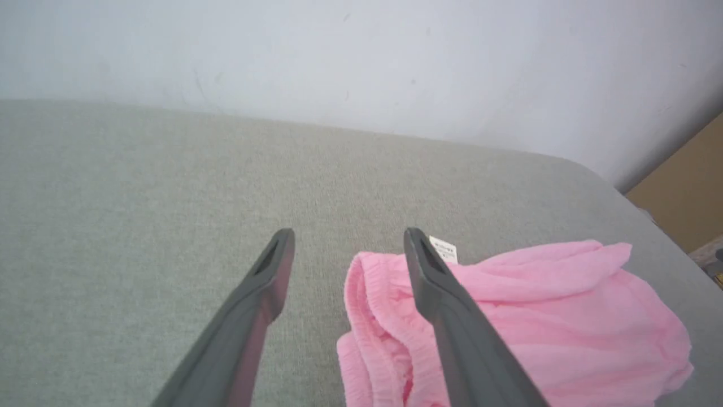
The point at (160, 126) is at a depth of 12.7in.
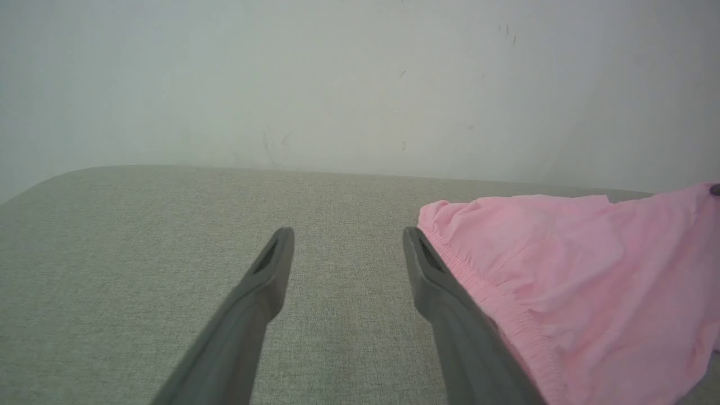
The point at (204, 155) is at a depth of 21.1in.
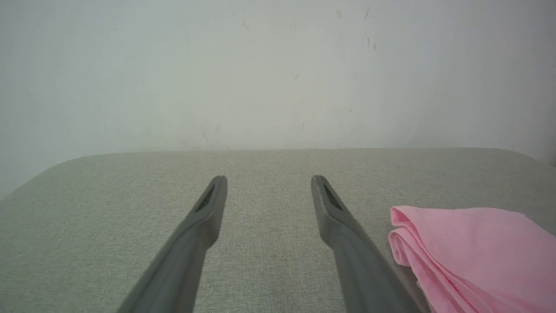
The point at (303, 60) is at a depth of 19.7in.
